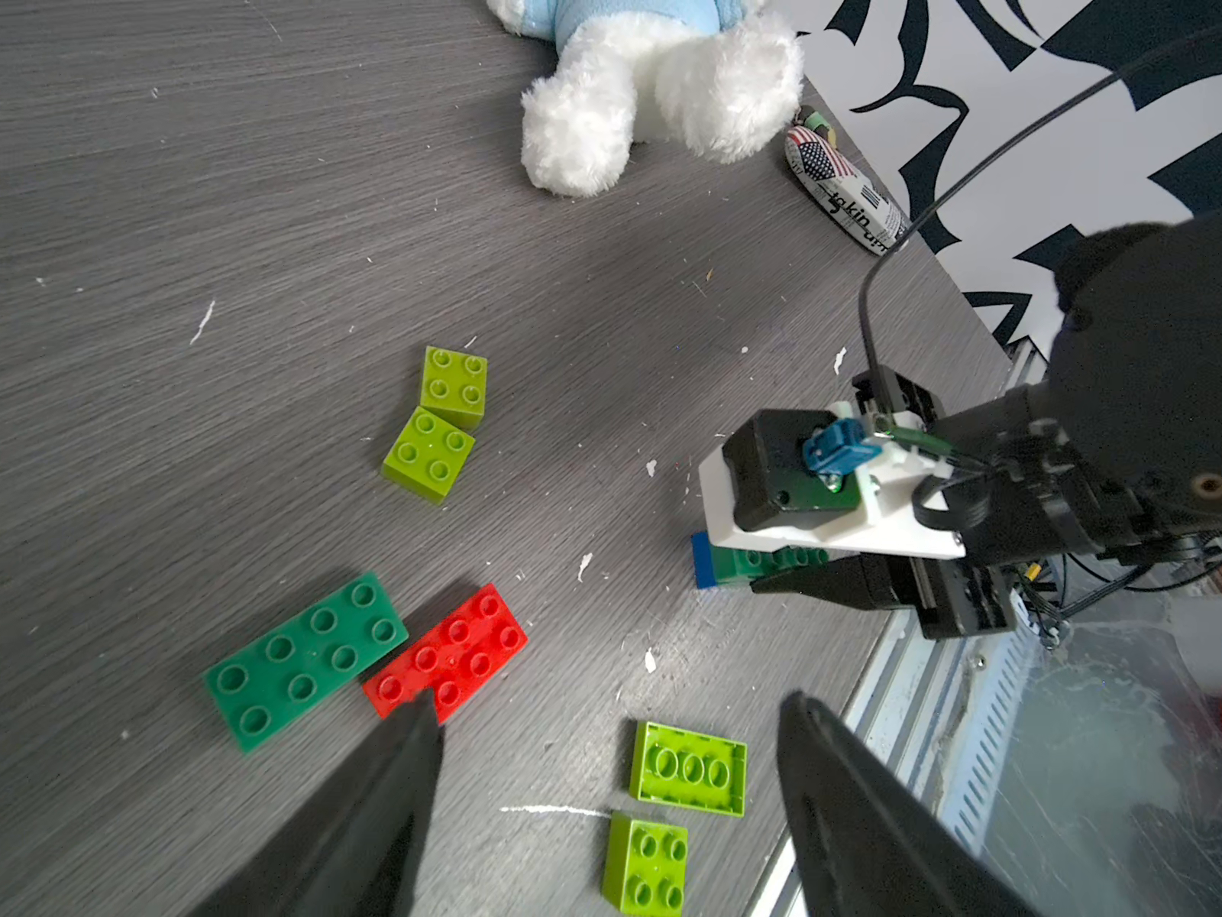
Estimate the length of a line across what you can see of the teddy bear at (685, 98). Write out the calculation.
Real size: about 16.1 cm
Opposite edges: (522, 98), (799, 98)
Size in the image = 799 - 522 = 277 px
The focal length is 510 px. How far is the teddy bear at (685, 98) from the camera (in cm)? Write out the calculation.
Depth = focal length * real size / size in the image = 510 * 16.1 / 277 = 29.6 cm
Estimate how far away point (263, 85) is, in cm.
28.8
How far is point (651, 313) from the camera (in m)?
0.365
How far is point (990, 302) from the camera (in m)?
0.649
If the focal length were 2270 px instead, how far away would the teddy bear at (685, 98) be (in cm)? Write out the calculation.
Depth = focal length * real size / size in the image = 2270 * 16.1 / 277 = 131.9 cm
